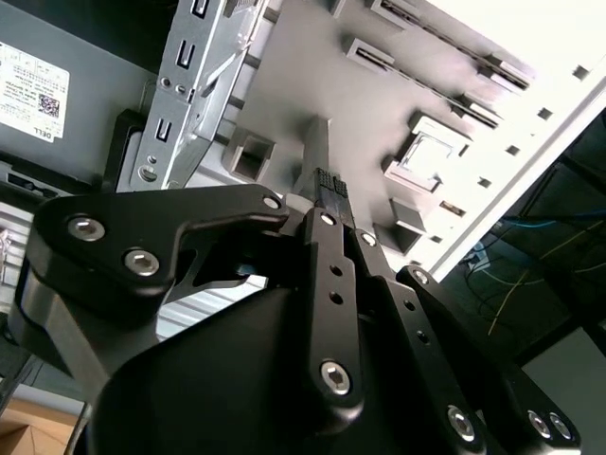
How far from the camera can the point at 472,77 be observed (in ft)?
1.045

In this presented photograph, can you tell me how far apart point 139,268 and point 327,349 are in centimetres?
3.8

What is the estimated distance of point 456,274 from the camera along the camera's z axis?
1500mm

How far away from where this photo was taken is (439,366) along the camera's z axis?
0.080 m

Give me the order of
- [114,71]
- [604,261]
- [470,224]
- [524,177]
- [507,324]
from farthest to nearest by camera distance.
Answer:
[507,324]
[604,261]
[470,224]
[524,177]
[114,71]

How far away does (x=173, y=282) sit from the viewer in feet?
0.241

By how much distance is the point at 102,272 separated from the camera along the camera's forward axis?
6.6cm

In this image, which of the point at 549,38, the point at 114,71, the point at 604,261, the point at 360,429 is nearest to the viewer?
the point at 360,429

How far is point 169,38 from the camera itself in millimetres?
157

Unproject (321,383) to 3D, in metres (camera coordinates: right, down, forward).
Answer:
(0.003, 0.026, 0.062)

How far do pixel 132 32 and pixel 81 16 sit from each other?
2.5 centimetres

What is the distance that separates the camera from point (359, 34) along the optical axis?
0.997 ft

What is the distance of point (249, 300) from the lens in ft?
0.274

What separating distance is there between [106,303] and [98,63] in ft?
0.510

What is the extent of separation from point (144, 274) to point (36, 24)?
0.169 metres

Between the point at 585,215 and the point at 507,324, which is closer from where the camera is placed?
the point at 585,215

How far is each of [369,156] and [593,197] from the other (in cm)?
130.8

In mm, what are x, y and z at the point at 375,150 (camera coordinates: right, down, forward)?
(70, -72, 358)

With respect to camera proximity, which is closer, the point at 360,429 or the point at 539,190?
the point at 360,429

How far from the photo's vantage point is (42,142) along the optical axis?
0.201 metres

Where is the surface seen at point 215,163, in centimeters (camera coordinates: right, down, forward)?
(-8.8, -6.3, 38.0)

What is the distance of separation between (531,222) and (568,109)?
1.039m
